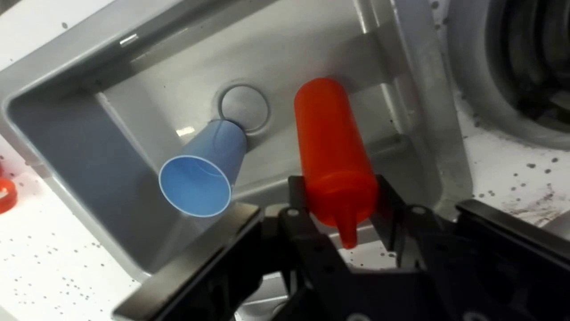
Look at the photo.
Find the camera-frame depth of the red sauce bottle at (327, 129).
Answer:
~6.8 in.
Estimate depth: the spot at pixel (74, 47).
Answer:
~7.0 in.
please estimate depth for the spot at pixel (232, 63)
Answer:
~9.4 in.
